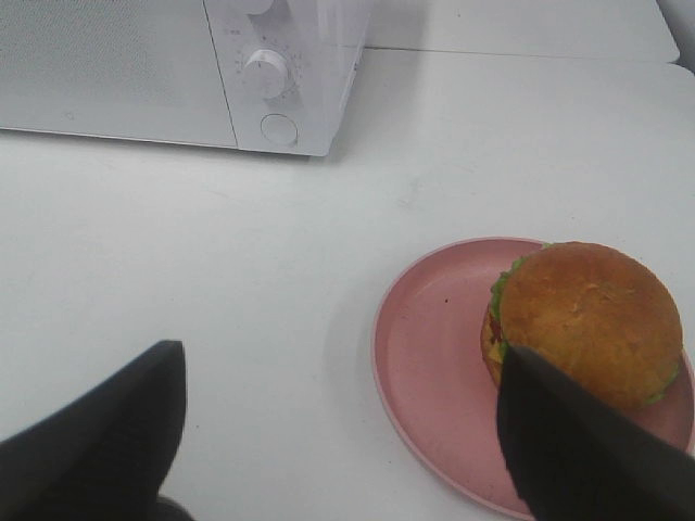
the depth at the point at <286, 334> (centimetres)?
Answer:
Its depth is about 41.5 centimetres.
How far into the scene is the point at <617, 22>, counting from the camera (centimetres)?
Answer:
Around 71.1 centimetres.
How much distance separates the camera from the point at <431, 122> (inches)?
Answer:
Around 23.1 inches.
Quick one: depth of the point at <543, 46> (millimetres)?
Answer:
Roughly 680 millimetres.
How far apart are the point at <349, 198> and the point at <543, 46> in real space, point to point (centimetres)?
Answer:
Around 35.7 centimetres.
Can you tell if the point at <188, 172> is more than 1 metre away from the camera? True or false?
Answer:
False.
